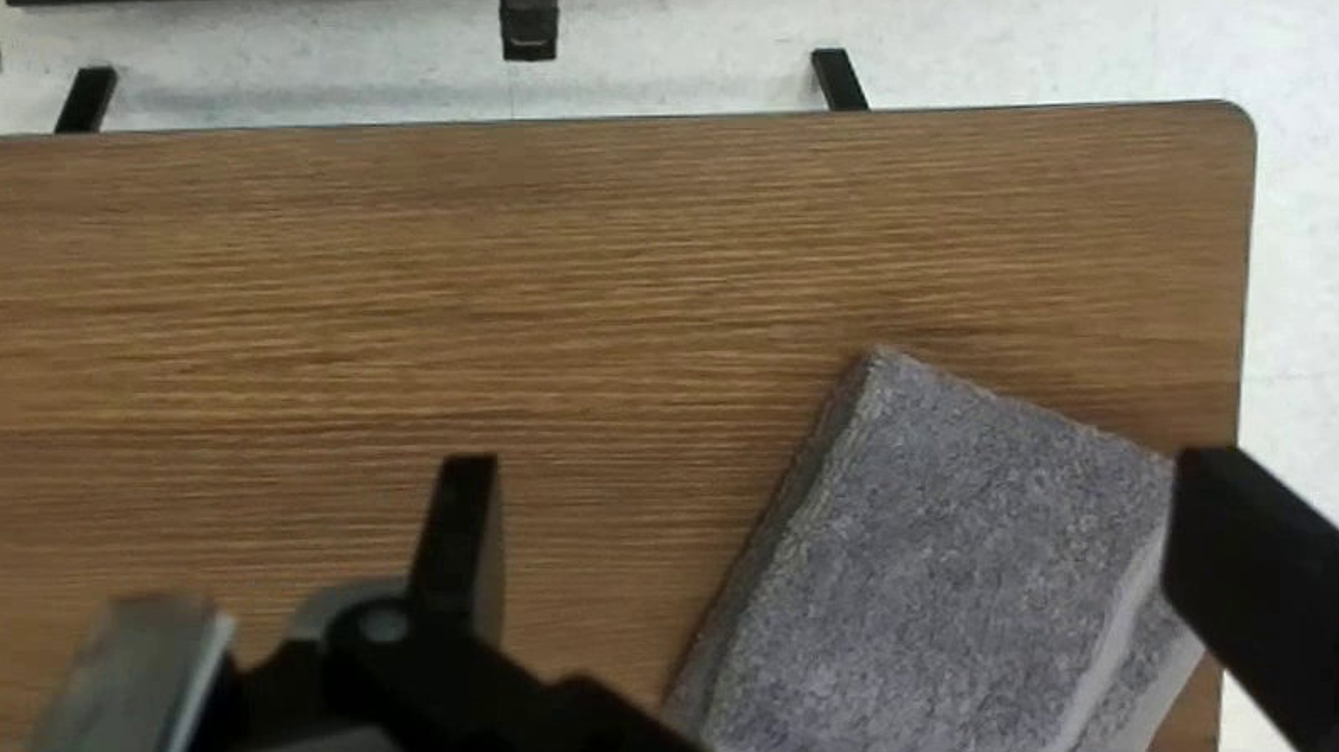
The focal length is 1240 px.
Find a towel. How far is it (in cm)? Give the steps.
Pixel: (953, 579)
Opposite edges: (755, 532), (1174, 699)
Size in the image = √((1174 - 755)² + (699 - 532)²) = 451 px
Actual size ≈ 18.5 cm
Depth = focal length × actual size / size in the image = 1240 × 18.5 / 451 = 50.9 cm
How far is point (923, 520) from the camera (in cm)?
48.4
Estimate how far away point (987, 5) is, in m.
1.178
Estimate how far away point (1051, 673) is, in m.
0.493
